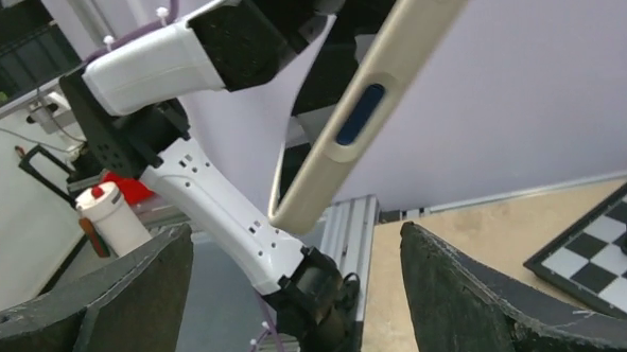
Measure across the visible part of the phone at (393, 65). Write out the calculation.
Real size ≈ 1.2 cm
Edges: (369, 49), (413, 79)
Size in pixels = √((413 − 369)² + (79 − 49)²) = 53 px
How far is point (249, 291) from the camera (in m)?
0.75
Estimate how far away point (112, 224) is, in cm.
90.5
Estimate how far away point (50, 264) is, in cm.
273.4
